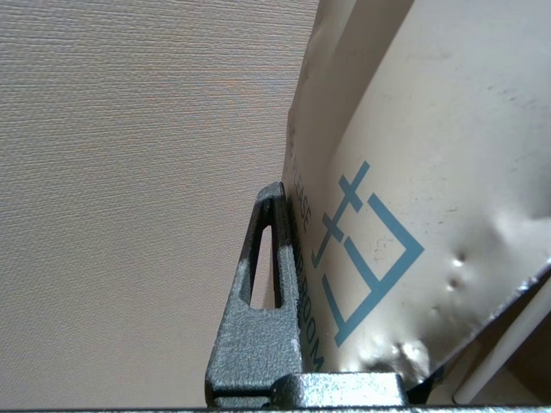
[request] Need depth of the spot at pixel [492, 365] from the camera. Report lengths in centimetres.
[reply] Approx. 92.3 centimetres.
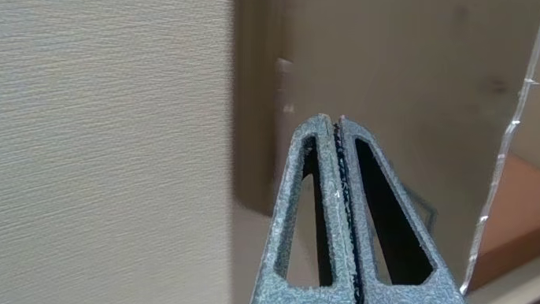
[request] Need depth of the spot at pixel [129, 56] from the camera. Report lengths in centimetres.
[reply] Approx. 17.2 centimetres.
